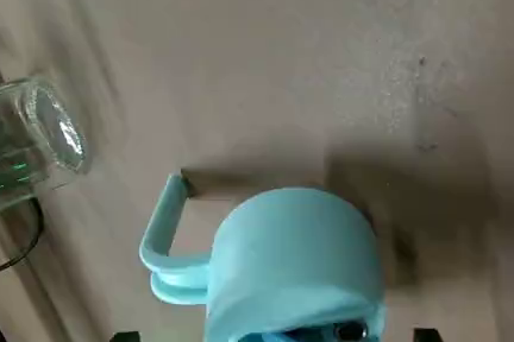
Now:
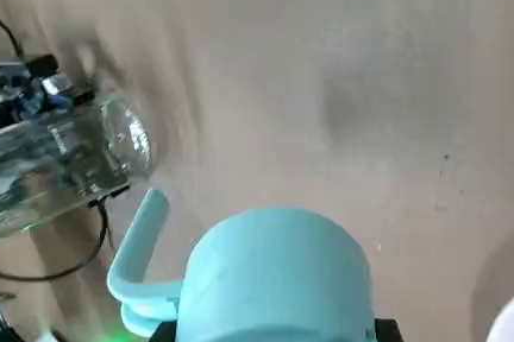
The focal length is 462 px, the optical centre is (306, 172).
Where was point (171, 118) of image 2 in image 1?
[91, 96]
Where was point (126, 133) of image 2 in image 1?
[52, 127]
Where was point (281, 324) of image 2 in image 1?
moved
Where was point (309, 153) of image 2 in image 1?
[240, 101]
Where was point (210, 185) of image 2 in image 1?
[146, 175]
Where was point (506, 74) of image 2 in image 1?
out of view
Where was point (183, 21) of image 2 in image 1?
out of view
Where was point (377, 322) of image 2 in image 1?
on the gripper
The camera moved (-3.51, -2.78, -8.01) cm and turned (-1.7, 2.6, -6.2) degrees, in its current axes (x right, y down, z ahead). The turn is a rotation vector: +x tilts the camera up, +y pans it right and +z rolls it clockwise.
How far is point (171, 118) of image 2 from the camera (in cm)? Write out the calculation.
In image 1: (91, 96)
Lens distortion: small
With the camera's turn undone = (91, 96) rotated by (1.7, -2.6, 6.2) degrees = (74, 55)
Parallax in x = 74 - 171 = -97 px
Pixels from centre = 74 - 306 = -232 px
Depth = (focal length * move right - pixels from centre * move ahead) / parallax = (462 * (-3.51) - (-232) * (-8.01)) / (-97) = (-1621.62 - 1858.32) / (-97) = -3479.94 / (-97) = 35.9 cm
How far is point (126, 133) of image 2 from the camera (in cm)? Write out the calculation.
In image 1: (52, 127)
Lens distortion: small
With the camera's turn undone = (52, 127) rotated by (1.7, -2.6, 6.2) degrees = (30, 83)
Parallax in x = 30 - 126 = -96 px
Pixels from centre = 30 - 306 = -276 px
Depth = (focal length * move right - pixels from centre * move ahead) / parallax = (462 * (-3.51) - (-276) * (-8.01)) / (-96) = (-1621.62 - 2210.76) / (-96) = -3832.38 / (-96) = 39.9 cm
